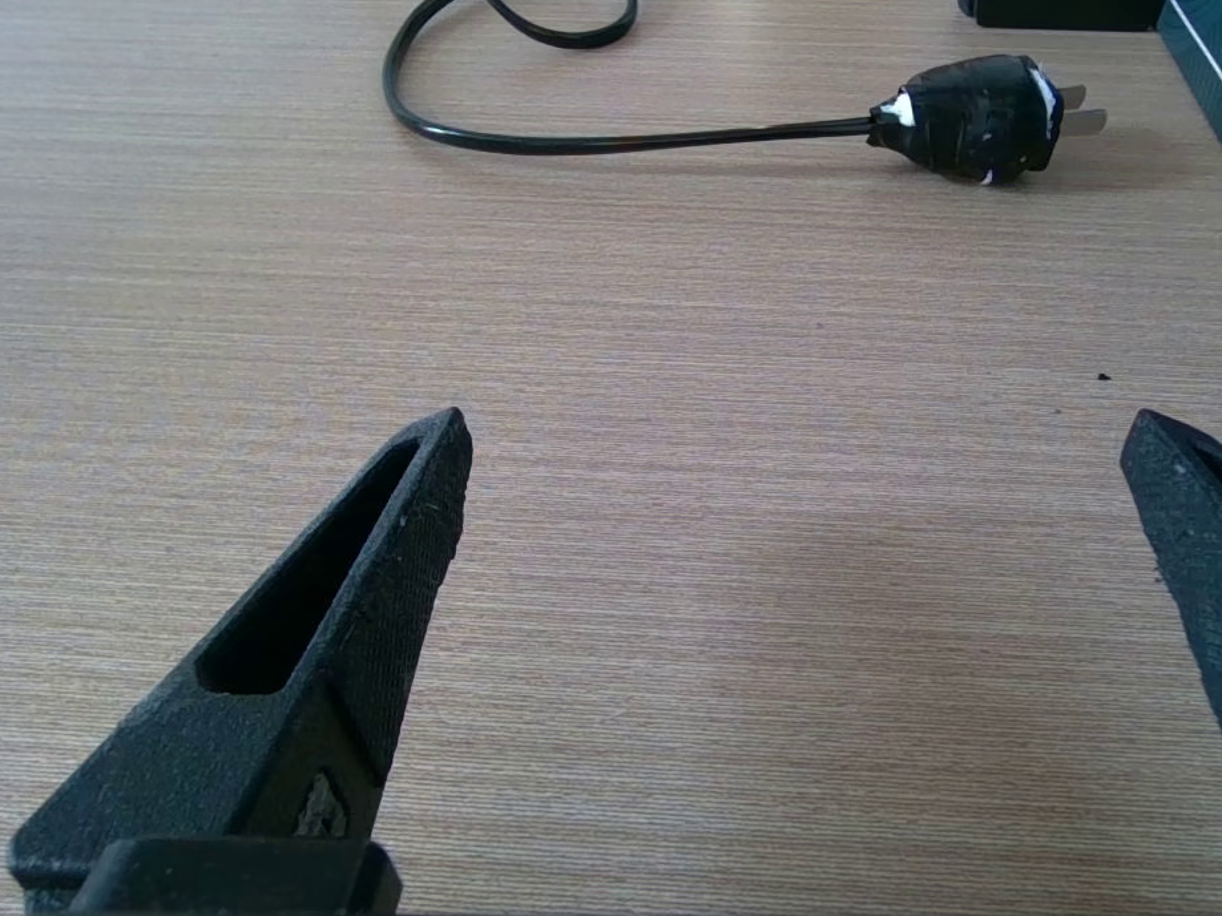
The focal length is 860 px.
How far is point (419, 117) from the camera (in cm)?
23.8
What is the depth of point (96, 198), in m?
0.221
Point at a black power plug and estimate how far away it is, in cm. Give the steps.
Position in the image: (972, 118)
Endpoints: (970, 60), (999, 182)
Apparent size = sqrt((999 - 970)^2 + (182 - 60)^2) = 125 px
Actual size ≈ 3.1 cm
Distance = focal length * actual size / apparent size = 860 * 3.1 / 125 = 21.3 cm
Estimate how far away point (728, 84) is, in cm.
26.0
